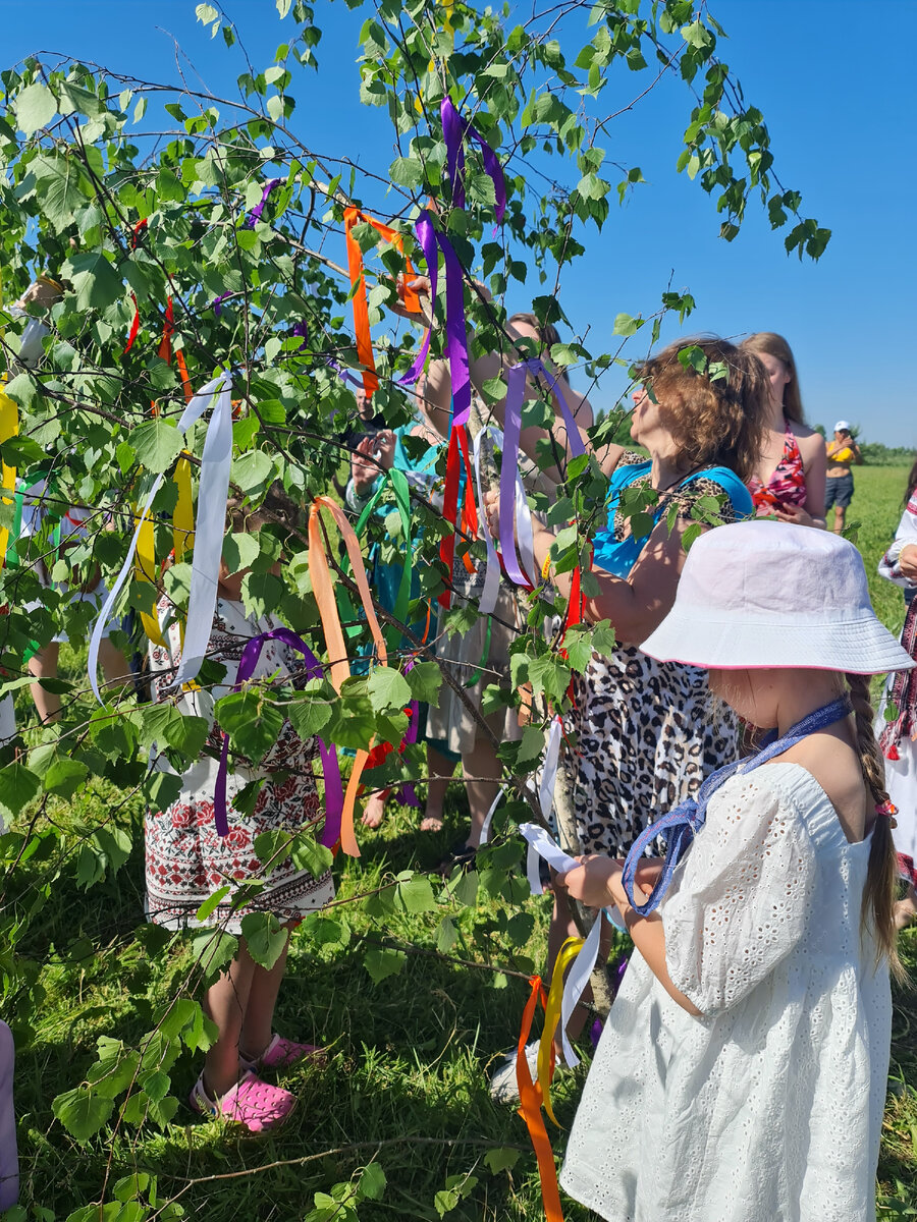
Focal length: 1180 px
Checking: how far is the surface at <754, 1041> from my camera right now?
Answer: 1.55 m.
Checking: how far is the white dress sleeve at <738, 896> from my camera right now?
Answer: 1.48 m.
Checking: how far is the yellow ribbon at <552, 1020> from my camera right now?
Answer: 1.79 m.
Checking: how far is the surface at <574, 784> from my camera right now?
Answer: 2.26 m.
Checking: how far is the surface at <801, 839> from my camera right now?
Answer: 1.45 m.
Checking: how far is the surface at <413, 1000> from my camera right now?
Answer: 2.67 m.
